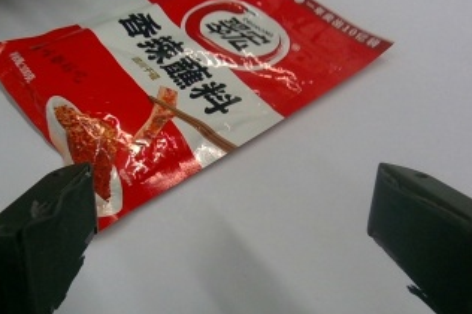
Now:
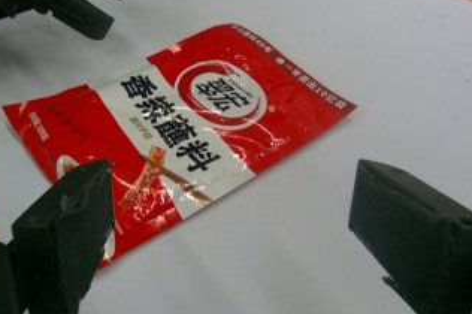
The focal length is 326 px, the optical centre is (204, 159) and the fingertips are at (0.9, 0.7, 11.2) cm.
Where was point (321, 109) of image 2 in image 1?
[351, 48]
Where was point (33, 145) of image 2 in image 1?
[16, 88]
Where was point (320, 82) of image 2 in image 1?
[347, 20]
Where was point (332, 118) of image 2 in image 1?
[364, 58]
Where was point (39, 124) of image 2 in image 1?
[23, 64]
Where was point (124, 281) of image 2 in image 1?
[133, 244]
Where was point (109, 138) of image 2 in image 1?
[109, 78]
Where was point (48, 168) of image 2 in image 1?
[35, 112]
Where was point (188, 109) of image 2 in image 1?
[200, 49]
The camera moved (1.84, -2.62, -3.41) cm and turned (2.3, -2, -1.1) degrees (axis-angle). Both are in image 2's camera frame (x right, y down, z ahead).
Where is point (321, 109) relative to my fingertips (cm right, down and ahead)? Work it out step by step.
Match in image 1: (351, 48)
Lens distortion: small
With the camera's turn undone = (351, 48) rotated by (-2.3, 2, 1.1) degrees = (365, 64)
Parallax in y = 64 - 109 = -45 px
Pixels from centre = 64 - 159 = -95 px
Depth = (focal length * move down - pixels from centre * move ahead) / parallax = (326 * (-2.62) - (-95) * (-3.41)) / (-45) = (-854.12 - 323.95) / (-45) = -1178.07 / (-45) = 26.2 cm
Right of the camera = (x - centre x) * depth / focal length = (321 - 204) * 26.2 / 326 = 9.4 cm
Down from the camera = (y - centre y) * depth / focal length = (109 - 159) * 26.2 / 326 = -4.0 cm
From the fingertips = (right, down, depth) - fingertips = (9.4, -4.0, 26.2) - (0.9, 0.7, 11.2) = (8.5, -4.7, 15.0) cm
Between the fingers? no
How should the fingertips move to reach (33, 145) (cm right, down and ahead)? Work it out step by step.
Match in image 1: (16, 88)
Lens distortion: small
With the camera's turn undone = (16, 88) rotated by (-2.3, 2, 1.1) degrees = (34, 99)
Parallax in y = 99 - 145 = -46 px
Pixels from centre = 99 - 159 = -60 px
Depth = (focal length * move down - pixels from centre * move ahead) / parallax = (326 * (-2.62) - (-60) * (-3.41)) / (-46) = (-854.12 - 204.6) / (-46) = -1058.72 / (-46) = 23.0 cm
Right of the camera = (x - centre x) * depth / focal length = (33 - 204) * 23.0 / 326 = -12.1 cm
Down from the camera = (y - centre y) * depth / focal length = (145 - 159) * 23.0 / 326 = -1.0 cm
From the fingertips = (right, down, depth) - fingertips = (-12.1, -1.0, 23.0) - (0.9, 0.7, 11.2) = (-13.0, -1.7, 11.8) cm
Between the fingers? no
